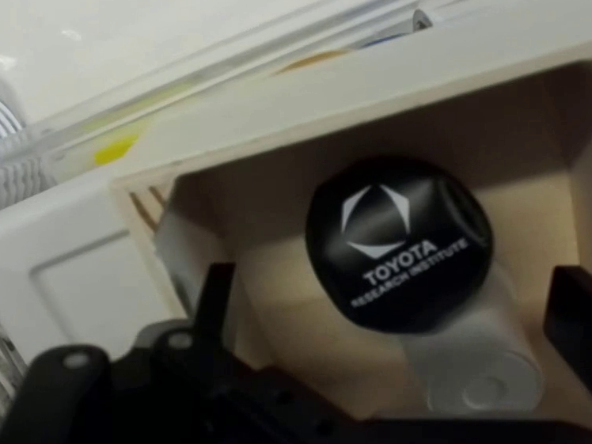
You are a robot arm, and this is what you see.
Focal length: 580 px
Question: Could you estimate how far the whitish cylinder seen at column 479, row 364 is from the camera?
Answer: Roughly 18.5 cm.

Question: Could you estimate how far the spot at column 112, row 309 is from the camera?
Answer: Roughly 22.8 cm.

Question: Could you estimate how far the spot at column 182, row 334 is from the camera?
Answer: Roughly 11.6 cm.

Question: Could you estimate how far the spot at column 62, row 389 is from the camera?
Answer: Roughly 9.8 cm.

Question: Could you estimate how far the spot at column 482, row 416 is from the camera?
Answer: Roughly 18.7 cm.

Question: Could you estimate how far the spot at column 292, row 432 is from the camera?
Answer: Roughly 8.4 cm.

